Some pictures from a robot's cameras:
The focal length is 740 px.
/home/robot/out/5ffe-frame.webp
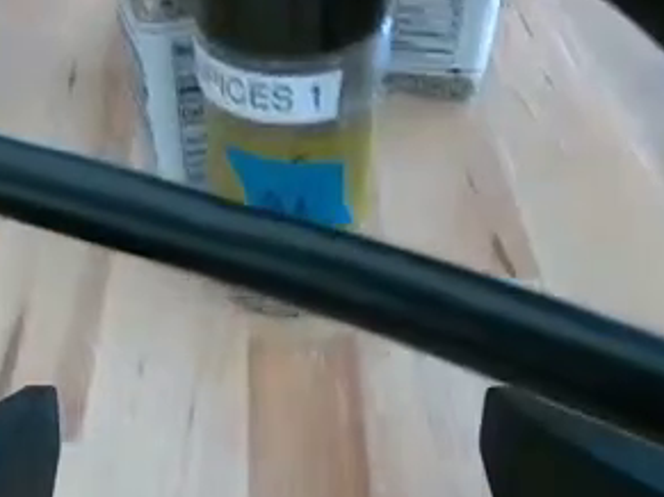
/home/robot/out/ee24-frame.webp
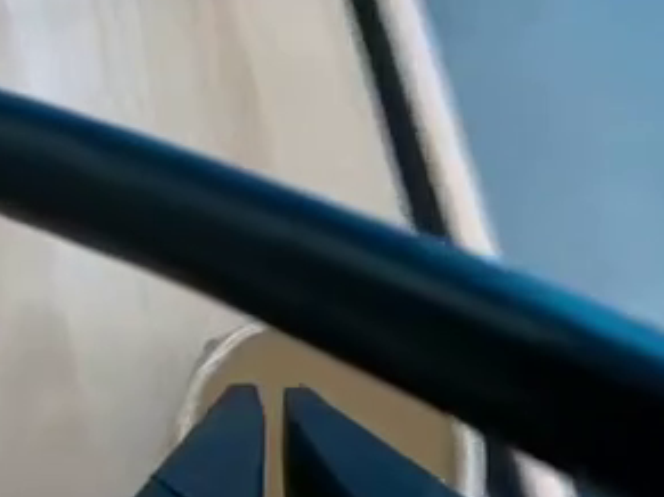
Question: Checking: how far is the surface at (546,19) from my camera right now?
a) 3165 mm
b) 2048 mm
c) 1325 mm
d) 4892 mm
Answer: c)

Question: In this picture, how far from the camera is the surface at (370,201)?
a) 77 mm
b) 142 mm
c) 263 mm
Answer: c)

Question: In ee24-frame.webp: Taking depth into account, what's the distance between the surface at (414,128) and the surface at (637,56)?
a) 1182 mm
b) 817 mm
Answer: a)

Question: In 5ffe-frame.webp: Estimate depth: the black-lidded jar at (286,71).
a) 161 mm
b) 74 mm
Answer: a)

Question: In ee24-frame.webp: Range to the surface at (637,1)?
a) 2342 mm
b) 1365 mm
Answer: b)

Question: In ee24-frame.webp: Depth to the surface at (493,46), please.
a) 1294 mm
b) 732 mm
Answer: a)

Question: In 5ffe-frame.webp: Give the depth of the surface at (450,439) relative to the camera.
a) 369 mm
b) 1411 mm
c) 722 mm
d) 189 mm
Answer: d)

